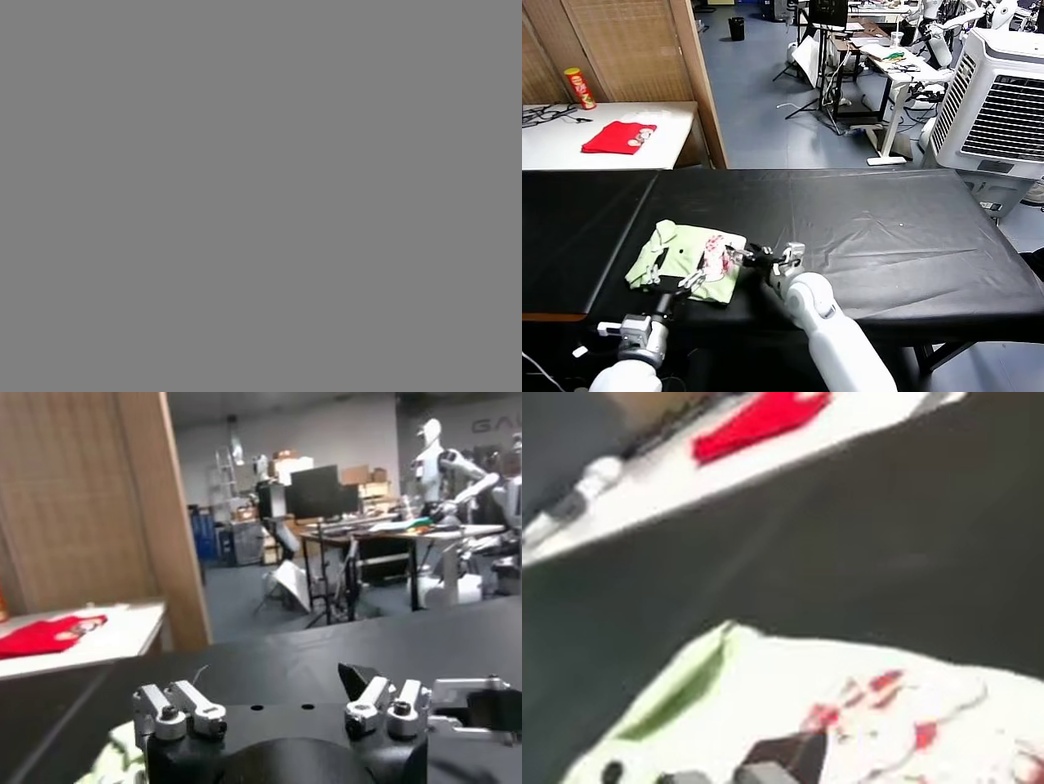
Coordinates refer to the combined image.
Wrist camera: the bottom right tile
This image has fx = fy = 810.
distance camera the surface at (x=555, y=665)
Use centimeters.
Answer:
77.5 centimeters
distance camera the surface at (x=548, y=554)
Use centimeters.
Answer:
129.0 centimeters
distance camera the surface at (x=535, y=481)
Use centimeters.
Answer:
160.2 centimeters
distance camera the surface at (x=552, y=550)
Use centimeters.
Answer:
128.0 centimeters
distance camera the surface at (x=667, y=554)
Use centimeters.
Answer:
82.8 centimeters
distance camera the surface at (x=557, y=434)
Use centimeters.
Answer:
157.8 centimeters
